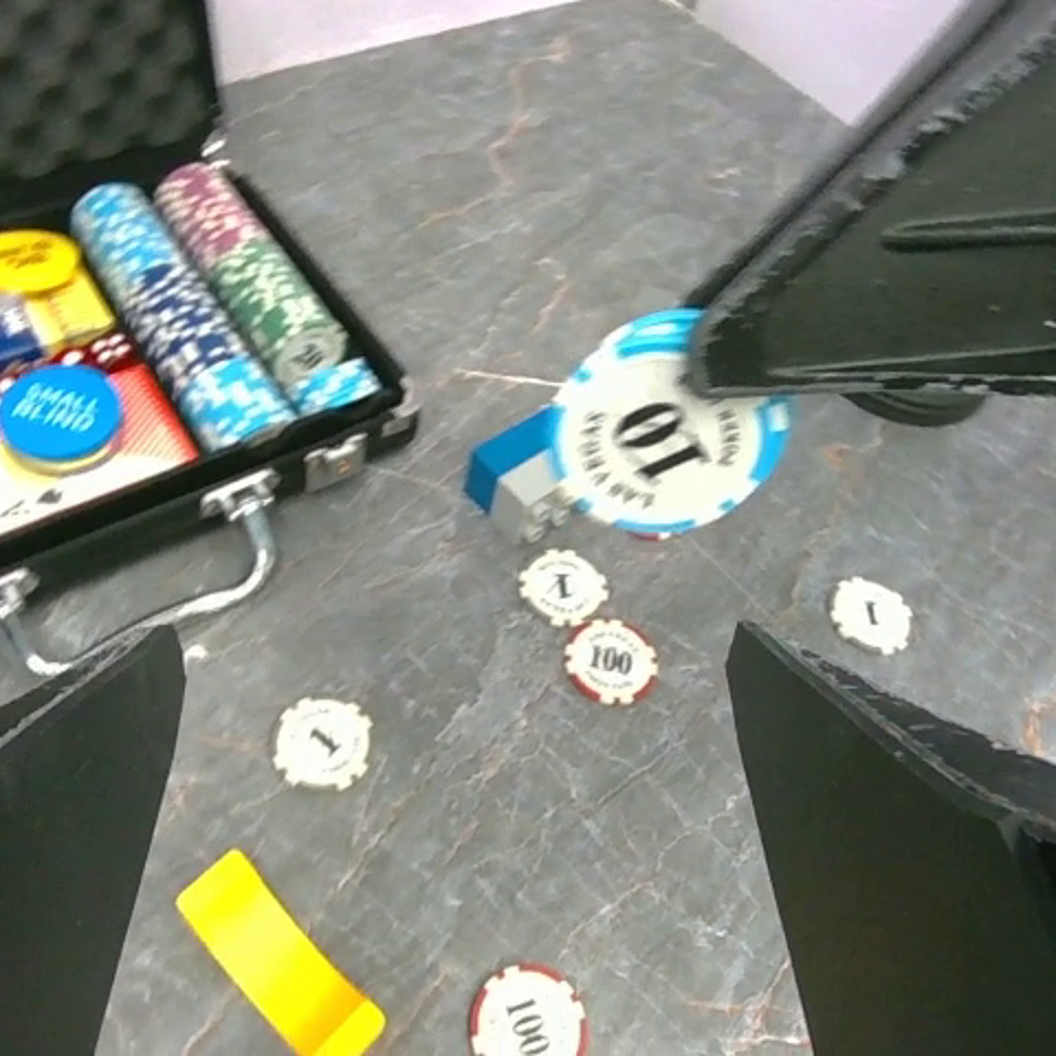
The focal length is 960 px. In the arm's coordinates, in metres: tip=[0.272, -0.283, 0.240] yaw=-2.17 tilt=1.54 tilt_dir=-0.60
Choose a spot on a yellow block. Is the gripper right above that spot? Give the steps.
Yellow block: pixel (313, 1006)
Where the gripper would land: (383, 982)
Error right in the image: about -0.023 m
Error up in the image: about -0.011 m
Image right, in the arm's axes = (cos(yaw), sin(yaw)) = (cos(-2.17), sin(-2.17)) = (-0.564, -0.826)
Image up, in the arm's axes = (-sin(yaw), cos(yaw)) = (0.826, -0.564)
Move = error right * image right + error up * image up = -0.023 * (-0.564, -0.826) + (-0.011) * (0.826, -0.564) = (0.004, 0.025) m
Goal = tip + move = (0.272, -0.283) + (0.004, 0.025) = (0.276, -0.258) m
Length of the move = sqrt(0.004^2 + 0.025^2) = 0.025 m
Lined up (within 0.02 m)? 0.025 >= 0.02, so no
